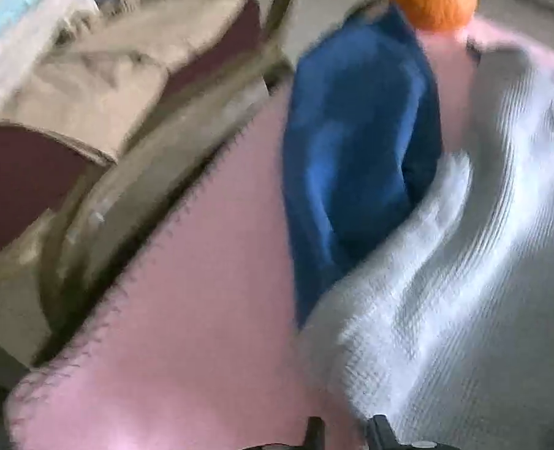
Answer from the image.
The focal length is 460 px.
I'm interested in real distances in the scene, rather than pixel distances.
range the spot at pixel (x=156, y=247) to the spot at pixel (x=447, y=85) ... 29.6 cm
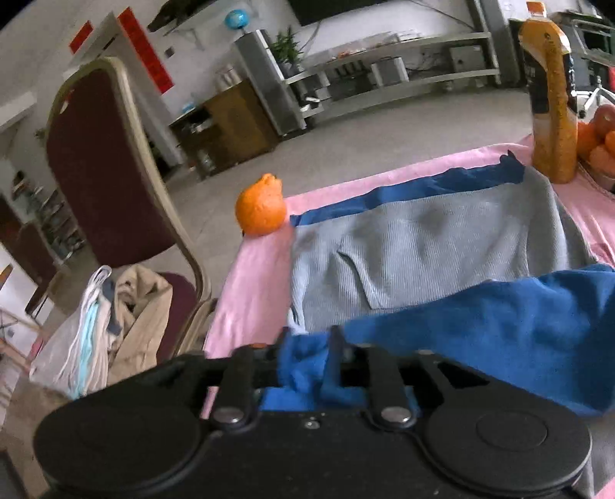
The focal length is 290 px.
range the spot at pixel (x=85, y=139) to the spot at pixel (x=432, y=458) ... 67.2 cm
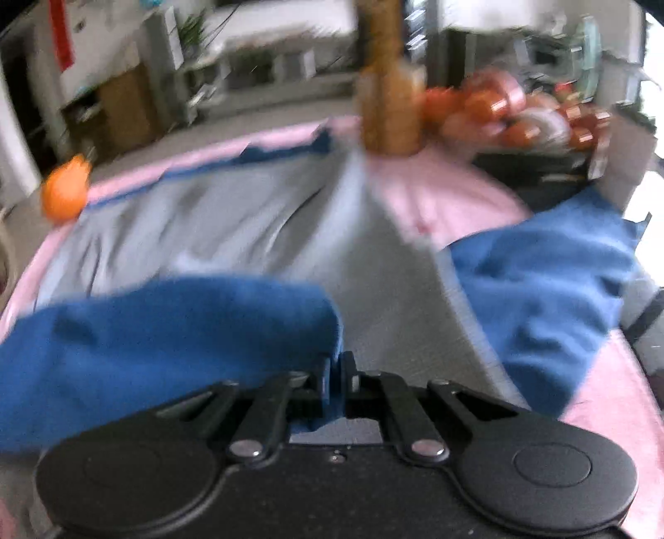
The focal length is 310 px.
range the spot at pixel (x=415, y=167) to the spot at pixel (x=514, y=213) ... 11.2 cm
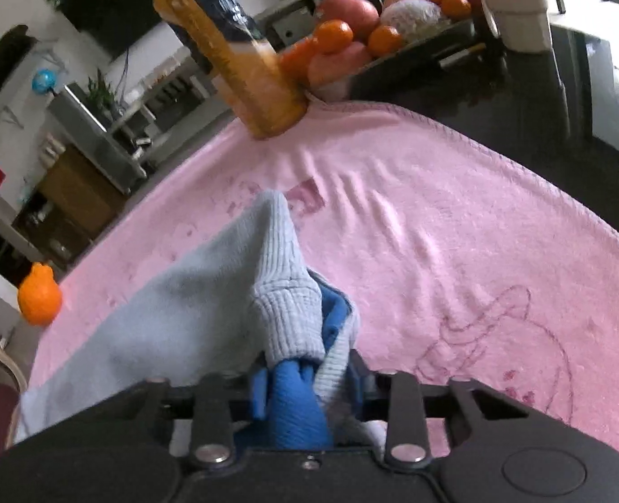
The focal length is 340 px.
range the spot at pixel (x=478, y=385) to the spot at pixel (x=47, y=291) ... 66.1 cm
